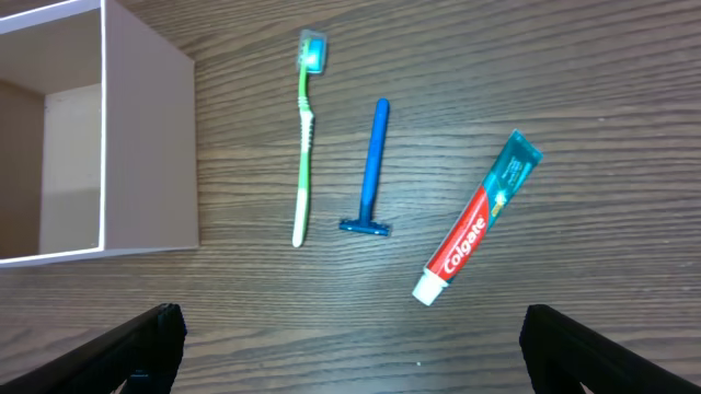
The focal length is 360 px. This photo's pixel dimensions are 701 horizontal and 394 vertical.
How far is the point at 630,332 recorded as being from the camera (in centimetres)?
24.7

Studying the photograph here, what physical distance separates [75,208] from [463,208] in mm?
379

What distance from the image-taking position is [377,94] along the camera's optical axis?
309mm

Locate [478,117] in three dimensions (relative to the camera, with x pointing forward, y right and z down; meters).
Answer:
(0.289, 0.106, -0.063)

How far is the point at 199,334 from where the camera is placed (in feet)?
1.032

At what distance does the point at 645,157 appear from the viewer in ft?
0.850

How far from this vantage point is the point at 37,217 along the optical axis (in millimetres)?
367

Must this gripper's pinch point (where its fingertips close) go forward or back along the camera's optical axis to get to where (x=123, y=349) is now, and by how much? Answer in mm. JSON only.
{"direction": "back", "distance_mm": 23}

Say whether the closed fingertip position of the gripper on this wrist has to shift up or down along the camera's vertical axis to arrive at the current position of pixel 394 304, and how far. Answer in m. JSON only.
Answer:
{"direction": "down", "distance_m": 0.052}

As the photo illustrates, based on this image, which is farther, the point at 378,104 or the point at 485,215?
the point at 378,104

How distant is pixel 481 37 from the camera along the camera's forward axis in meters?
0.296

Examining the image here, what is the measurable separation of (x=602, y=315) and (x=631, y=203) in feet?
0.277

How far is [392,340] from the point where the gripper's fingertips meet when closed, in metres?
0.205

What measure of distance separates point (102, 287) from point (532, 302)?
1.260ft

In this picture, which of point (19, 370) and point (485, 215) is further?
point (19, 370)

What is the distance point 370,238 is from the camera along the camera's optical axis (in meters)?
0.294

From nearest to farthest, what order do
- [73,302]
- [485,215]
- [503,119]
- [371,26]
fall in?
[485,215]
[503,119]
[371,26]
[73,302]

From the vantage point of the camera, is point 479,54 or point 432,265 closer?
point 432,265

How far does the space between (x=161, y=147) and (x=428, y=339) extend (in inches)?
10.41

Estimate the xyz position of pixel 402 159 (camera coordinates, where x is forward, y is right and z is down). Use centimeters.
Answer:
(29.7, 4.6, -3.0)

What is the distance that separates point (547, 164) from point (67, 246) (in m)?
0.452

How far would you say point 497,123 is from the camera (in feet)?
0.935

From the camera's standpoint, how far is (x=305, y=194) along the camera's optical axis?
303mm

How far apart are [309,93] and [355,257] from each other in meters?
0.153

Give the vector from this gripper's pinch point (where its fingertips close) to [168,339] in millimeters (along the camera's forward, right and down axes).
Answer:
(-6, -45, 2)

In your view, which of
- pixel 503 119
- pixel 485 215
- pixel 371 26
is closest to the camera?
pixel 485 215

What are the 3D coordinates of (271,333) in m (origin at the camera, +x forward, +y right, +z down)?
(0.302, -0.065, 0.117)
